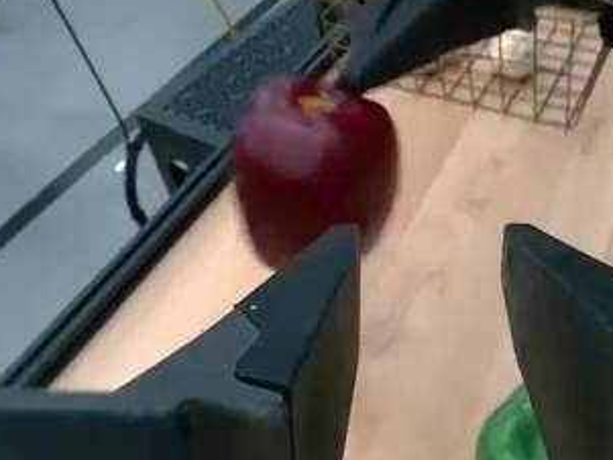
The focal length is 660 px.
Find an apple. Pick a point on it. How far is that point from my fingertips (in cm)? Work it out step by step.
Where the fingertips would meet: at (433, 266), depth ≈ 11.0 cm
Apple: at (314, 157), depth ≈ 24.2 cm
Ahead = object depth − fingertip depth = 24.2 − 11.0 = 13.2 cm
Right of the fingertips ≈ -3.1 cm
Down from the fingertips ≈ -1.7 cm
Straight-line distance = √(ahead² + right² + down²) = √(13.2² + (-3.1)² + (-1.7)²) = 13.7 cm
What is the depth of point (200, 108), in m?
1.109
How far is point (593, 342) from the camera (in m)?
0.072
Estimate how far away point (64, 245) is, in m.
1.688
